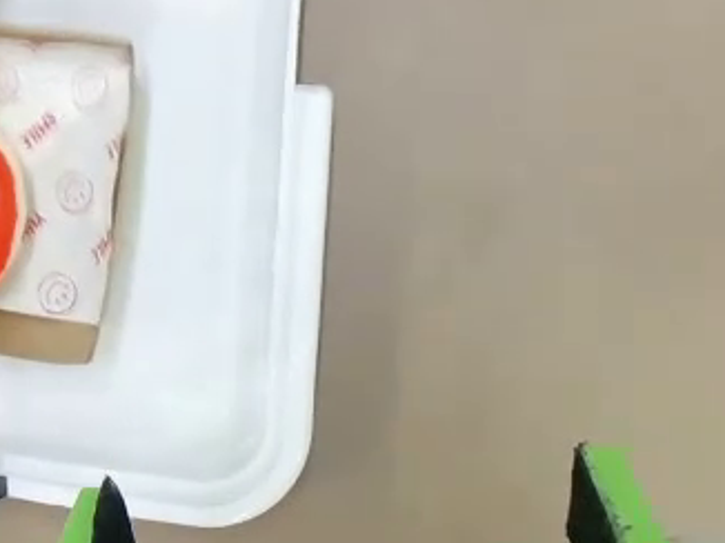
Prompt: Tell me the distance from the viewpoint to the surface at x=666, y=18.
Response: That's 329 millimeters.

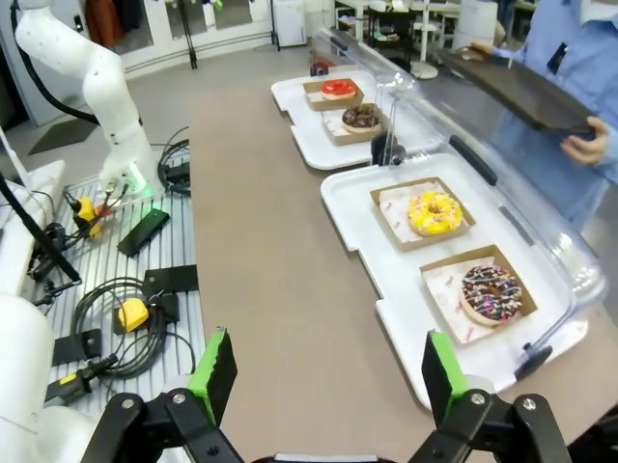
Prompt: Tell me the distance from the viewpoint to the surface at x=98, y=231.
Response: That's 828 millimeters.

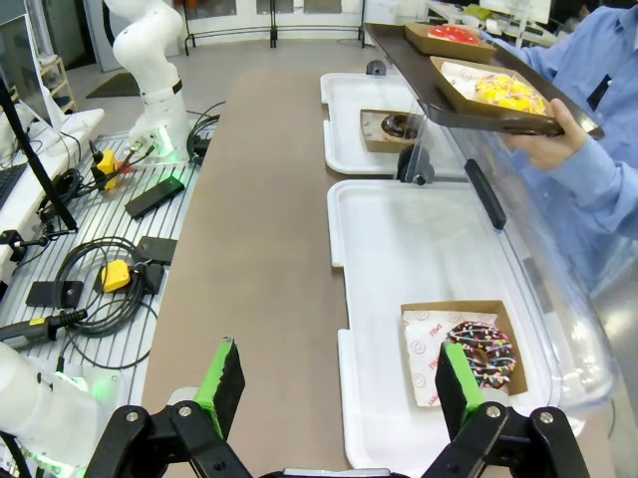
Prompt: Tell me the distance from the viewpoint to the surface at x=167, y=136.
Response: That's 885 millimeters.

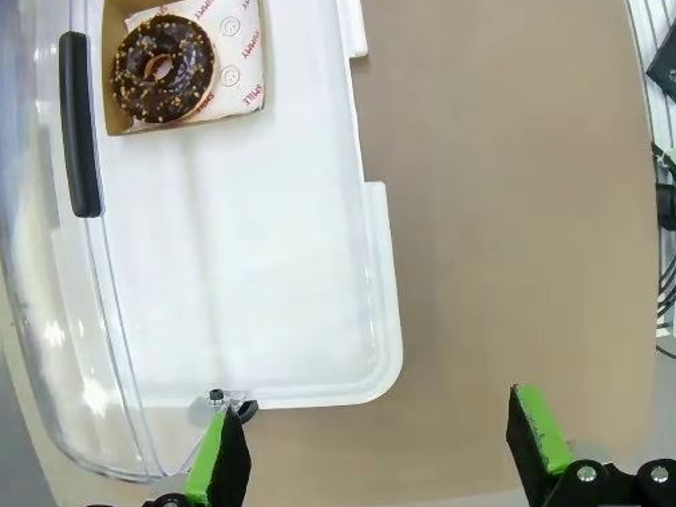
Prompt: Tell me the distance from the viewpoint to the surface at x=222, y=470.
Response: That's 113 millimeters.

